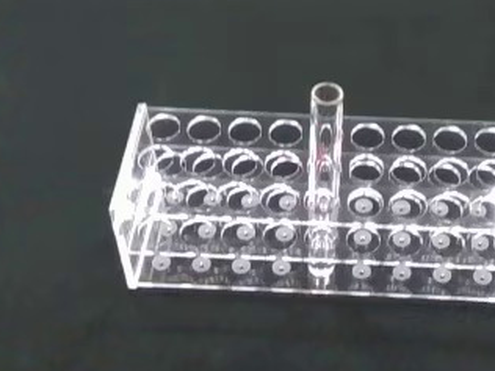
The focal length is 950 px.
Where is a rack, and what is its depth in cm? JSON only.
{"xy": [453, 262], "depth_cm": 54.4}
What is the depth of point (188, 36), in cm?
72.8
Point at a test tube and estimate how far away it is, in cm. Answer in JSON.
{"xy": [325, 176], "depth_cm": 51.0}
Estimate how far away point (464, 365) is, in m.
0.534
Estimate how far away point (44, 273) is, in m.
0.577
